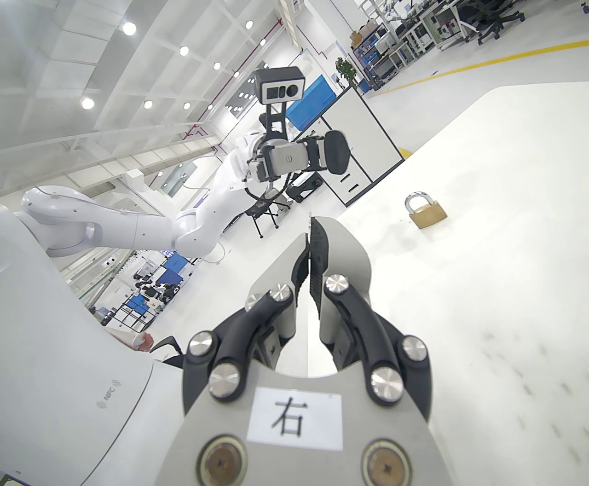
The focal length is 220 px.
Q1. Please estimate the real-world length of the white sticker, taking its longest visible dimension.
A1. around 0.022 meters

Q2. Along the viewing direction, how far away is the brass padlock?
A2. around 0.333 meters

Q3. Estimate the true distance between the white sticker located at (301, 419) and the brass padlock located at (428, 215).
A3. around 0.356 meters

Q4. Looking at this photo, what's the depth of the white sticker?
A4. around 0.050 meters

